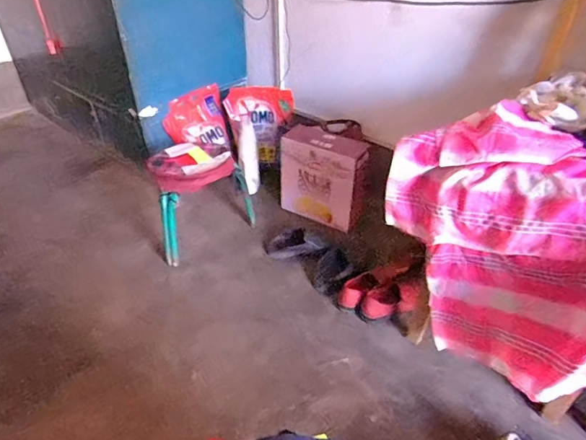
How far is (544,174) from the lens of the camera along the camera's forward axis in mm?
774

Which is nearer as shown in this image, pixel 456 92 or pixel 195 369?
pixel 195 369

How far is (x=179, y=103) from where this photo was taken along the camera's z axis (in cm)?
165.5

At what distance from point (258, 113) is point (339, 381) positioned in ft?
3.447

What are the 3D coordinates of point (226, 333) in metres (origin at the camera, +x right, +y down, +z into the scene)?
(-0.192, 0.327, 1.211)

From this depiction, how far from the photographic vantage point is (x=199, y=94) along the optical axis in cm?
167.5

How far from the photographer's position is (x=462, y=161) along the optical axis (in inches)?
33.14

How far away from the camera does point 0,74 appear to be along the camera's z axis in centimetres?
207.7

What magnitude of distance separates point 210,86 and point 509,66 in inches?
42.51

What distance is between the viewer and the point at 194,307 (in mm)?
1283

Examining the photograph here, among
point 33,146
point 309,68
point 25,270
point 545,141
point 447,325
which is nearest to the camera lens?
point 545,141

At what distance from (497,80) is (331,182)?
0.577 metres

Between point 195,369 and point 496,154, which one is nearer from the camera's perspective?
point 496,154

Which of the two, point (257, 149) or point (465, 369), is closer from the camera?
point (465, 369)

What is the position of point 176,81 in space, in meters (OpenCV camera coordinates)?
(-0.452, -0.536, 1.626)

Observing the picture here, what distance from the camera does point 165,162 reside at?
1.349 m

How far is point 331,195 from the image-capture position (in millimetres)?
1457

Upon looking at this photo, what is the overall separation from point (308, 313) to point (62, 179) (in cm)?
170.0

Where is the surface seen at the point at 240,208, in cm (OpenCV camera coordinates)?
(-19.2, -4.4, 154.4)

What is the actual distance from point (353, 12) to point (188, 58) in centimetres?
64.5

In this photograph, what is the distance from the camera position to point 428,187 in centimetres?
90.1

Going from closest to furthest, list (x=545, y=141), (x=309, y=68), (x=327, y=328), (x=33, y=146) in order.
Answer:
(x=545, y=141) < (x=327, y=328) < (x=309, y=68) < (x=33, y=146)

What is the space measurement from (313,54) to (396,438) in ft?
4.362
